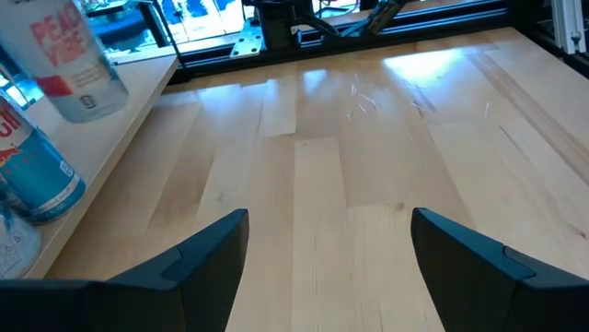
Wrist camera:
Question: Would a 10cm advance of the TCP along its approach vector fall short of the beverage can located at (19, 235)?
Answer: No.

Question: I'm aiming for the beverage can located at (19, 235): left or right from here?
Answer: Left.

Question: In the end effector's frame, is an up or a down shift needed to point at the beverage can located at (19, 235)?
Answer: Down.

